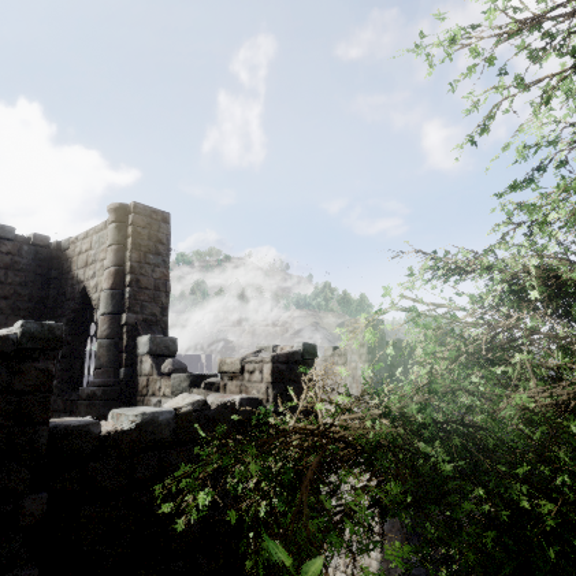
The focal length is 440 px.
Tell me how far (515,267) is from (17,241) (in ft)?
45.9

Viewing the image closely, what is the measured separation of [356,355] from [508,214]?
628 inches

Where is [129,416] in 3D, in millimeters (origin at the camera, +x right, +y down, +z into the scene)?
(-2199, 1773, 5986)

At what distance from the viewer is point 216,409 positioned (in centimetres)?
696

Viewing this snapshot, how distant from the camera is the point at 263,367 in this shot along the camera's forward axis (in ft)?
25.2

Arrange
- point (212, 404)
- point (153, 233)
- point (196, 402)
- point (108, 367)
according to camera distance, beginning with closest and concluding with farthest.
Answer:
point (196, 402) → point (212, 404) → point (108, 367) → point (153, 233)

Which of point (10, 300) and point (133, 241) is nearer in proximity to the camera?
point (133, 241)

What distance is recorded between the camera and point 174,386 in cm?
951

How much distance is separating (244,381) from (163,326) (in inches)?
176

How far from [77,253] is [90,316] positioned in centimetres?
207

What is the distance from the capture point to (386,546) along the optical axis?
6.59 ft

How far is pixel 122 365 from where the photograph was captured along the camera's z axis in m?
10.5

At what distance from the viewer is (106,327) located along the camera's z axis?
1070cm

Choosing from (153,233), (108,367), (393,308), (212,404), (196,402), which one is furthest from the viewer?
(153,233)

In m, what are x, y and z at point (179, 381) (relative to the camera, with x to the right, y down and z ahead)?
(-2.35, 2.00, 9.42)

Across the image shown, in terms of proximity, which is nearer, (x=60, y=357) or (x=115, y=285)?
(x=115, y=285)

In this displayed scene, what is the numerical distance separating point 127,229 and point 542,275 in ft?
31.1

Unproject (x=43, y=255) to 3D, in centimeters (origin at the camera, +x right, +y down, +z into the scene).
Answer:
(-827, -110, 1399)

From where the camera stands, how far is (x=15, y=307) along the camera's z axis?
517 inches

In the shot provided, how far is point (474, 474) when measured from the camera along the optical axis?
341cm

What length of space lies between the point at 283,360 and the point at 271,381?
47cm

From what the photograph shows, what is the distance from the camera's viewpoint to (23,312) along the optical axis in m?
13.3

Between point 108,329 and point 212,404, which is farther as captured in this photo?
point 108,329
